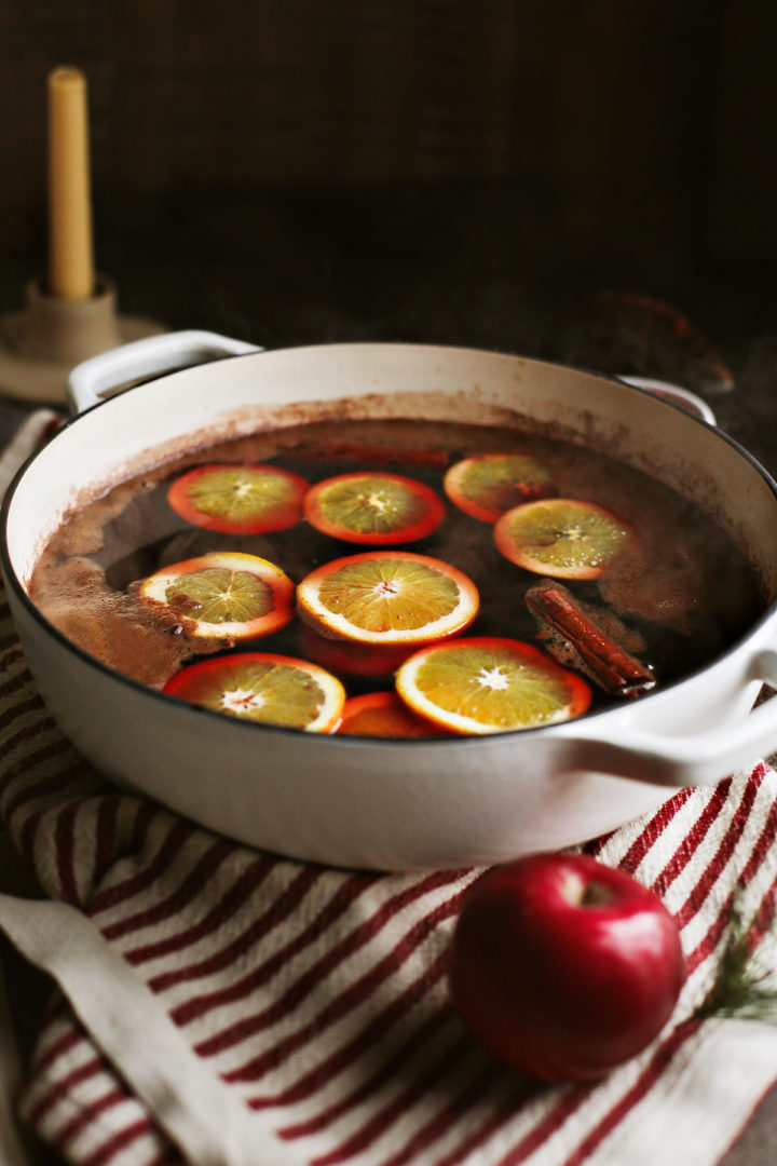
How much jaw opening does the beige taper candle require, in cm? No need to be exact. -> 2
Hey, how wide's the red apple, in cm? No need to be exact. -> 8
Please report the distance between the lens and the pot handle at (147, 363). [cm] No need to be exact. -> 89
